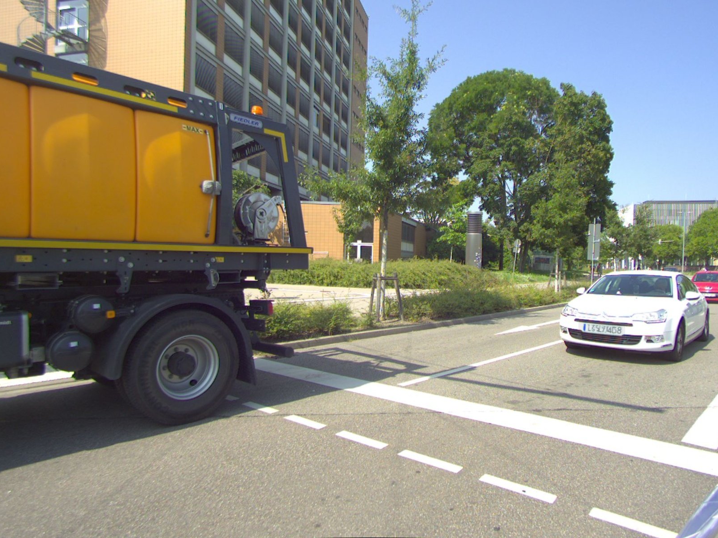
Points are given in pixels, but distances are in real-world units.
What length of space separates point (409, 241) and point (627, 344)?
3362 centimetres

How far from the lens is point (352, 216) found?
37.7 ft

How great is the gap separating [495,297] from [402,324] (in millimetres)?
4867

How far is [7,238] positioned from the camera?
3396mm

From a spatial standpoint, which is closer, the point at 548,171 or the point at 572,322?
the point at 572,322

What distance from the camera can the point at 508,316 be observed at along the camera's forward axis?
12976 millimetres

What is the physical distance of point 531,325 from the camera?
11.1 meters

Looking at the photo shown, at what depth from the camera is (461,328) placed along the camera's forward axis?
10.6 metres

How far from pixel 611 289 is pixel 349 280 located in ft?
48.1

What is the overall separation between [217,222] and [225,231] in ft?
0.73

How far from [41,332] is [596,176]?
134 feet

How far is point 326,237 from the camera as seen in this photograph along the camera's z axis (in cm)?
3106

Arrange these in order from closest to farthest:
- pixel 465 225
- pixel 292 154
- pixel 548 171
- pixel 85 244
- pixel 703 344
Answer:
pixel 85 244
pixel 292 154
pixel 703 344
pixel 465 225
pixel 548 171

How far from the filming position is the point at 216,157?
21.7ft

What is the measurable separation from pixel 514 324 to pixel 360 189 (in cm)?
509

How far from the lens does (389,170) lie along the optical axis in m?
10.1

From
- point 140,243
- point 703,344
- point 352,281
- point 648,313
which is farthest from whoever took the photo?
point 352,281

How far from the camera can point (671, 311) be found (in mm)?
6754

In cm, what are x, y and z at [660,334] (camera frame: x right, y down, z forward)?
(470, 99, 680)

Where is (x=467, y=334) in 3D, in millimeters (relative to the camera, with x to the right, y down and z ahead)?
(2358, 1365, 9542)

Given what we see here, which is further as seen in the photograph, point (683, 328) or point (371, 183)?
point (371, 183)

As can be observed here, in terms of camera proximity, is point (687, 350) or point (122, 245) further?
point (687, 350)

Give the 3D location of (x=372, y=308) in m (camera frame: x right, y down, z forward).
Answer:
(0.37, 1.01, 11.73)
